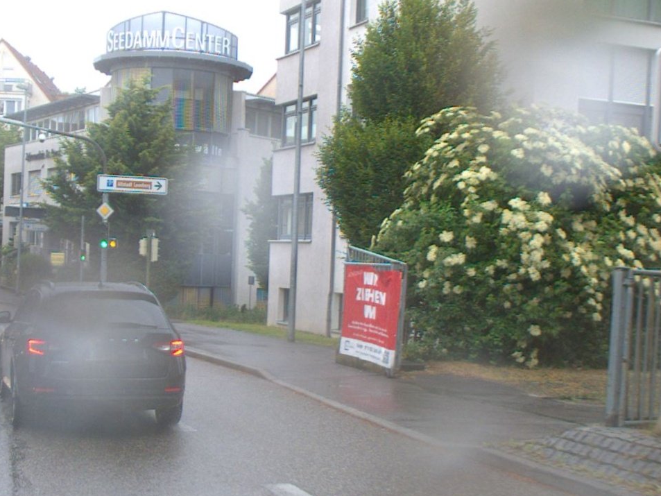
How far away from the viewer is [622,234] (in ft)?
70.1

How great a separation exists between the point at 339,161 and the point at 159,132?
32071 millimetres

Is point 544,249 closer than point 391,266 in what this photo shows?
Yes

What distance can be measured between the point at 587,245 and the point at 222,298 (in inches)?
1739

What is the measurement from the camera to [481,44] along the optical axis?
24373 mm

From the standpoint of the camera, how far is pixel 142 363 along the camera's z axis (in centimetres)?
1044

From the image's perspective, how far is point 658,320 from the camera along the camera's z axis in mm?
13445

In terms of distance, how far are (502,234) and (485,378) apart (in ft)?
10.1

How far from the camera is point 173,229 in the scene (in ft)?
180

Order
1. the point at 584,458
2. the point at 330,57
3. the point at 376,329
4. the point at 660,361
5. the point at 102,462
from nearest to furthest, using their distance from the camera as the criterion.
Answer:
the point at 584,458 < the point at 102,462 < the point at 660,361 < the point at 376,329 < the point at 330,57

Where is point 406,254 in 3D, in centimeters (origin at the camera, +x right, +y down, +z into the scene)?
(141, 11, 2101)

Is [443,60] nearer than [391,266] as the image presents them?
No

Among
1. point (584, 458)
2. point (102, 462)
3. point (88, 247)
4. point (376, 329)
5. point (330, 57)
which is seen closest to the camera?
point (584, 458)

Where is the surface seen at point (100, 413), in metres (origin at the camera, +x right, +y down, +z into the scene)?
(-2.16, 1.48, 10.38)

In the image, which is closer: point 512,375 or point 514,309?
point 512,375

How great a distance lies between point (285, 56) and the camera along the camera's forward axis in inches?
1495

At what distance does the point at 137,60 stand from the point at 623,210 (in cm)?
4264

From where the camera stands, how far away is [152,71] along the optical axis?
60.7m

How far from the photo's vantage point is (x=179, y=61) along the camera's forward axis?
2392 inches

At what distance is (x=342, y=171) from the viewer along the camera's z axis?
24.3m

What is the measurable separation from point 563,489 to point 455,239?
43.5ft

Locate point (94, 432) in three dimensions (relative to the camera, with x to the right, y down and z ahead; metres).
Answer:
(-2.21, 1.65, 10.30)

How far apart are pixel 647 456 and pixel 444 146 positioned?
13.5 meters
